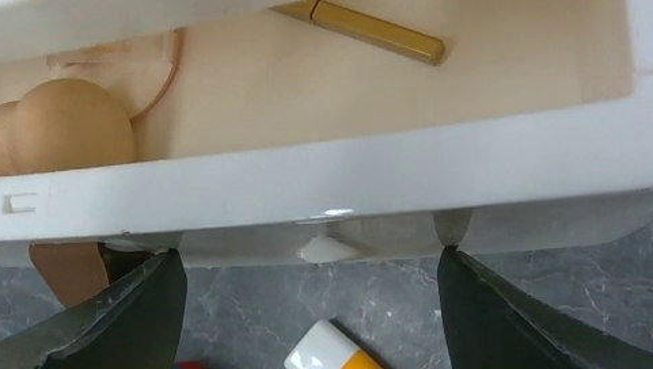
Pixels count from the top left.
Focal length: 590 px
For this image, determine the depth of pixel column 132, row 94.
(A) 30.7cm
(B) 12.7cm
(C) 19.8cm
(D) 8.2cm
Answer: C
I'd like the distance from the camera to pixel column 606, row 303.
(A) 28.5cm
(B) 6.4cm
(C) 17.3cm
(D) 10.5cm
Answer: A
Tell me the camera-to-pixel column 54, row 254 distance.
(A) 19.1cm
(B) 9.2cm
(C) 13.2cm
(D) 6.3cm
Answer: C
